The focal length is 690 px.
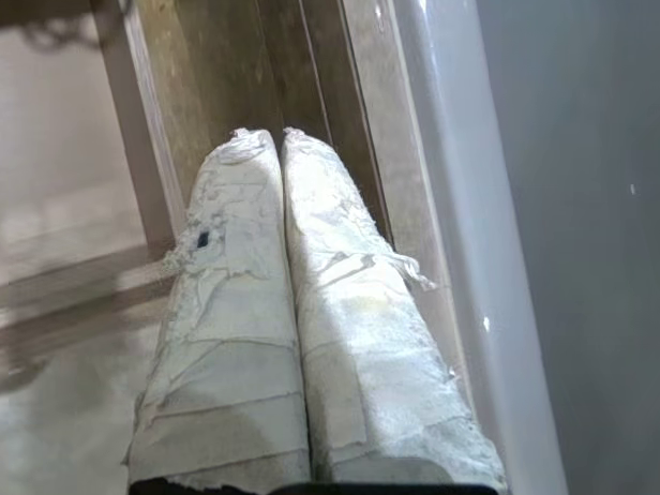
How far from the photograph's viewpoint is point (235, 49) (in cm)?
74.8

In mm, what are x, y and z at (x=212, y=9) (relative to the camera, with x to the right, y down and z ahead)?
(-134, -274, 764)

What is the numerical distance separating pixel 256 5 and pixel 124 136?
0.22 metres

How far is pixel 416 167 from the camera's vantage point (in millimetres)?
598

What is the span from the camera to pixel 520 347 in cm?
62.7

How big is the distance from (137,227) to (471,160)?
411mm

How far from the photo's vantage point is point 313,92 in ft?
2.09

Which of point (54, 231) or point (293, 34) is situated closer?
point (293, 34)

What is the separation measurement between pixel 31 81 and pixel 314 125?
0.34 m

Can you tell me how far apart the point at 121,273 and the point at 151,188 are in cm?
10.4

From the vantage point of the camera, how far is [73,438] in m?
1.04

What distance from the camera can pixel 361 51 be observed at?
569 millimetres

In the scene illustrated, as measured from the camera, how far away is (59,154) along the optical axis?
2.459 feet

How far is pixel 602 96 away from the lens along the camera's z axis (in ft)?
3.52

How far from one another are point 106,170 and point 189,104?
0.587 ft

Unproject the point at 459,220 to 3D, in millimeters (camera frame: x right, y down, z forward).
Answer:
(104, -24, 595)

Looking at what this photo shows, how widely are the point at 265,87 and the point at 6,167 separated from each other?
30.2 centimetres

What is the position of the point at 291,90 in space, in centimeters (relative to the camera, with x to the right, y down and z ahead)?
(-3.8, -15.3, 66.7)

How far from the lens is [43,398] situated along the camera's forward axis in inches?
39.66
